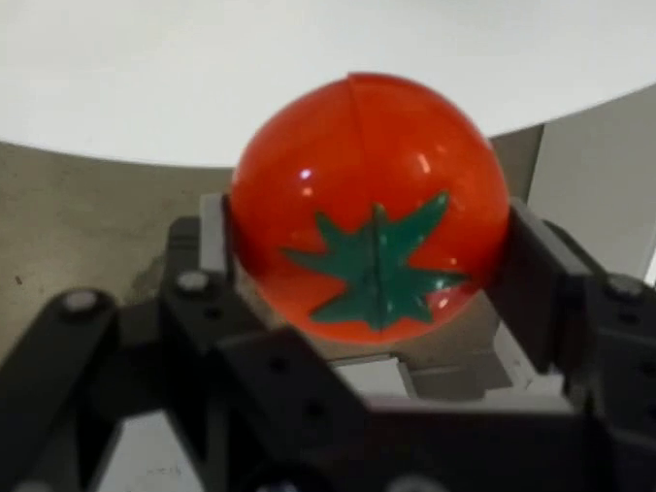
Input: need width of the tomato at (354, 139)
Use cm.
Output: 5.6 cm
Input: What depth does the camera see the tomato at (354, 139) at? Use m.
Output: 0.139 m
